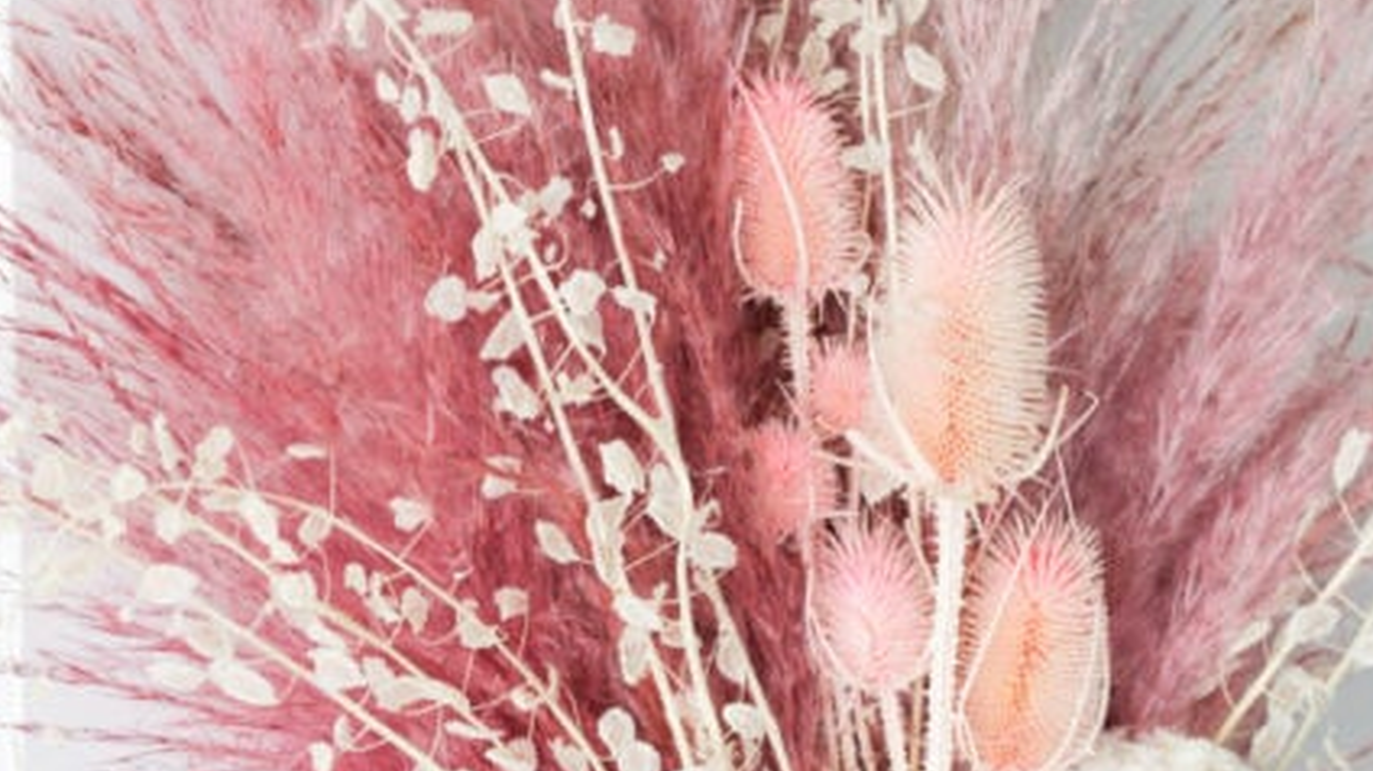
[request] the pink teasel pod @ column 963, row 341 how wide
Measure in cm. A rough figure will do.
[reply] 5 cm
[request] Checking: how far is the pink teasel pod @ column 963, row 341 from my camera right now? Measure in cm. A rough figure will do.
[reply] 117 cm
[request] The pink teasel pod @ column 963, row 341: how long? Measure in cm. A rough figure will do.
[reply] 8 cm
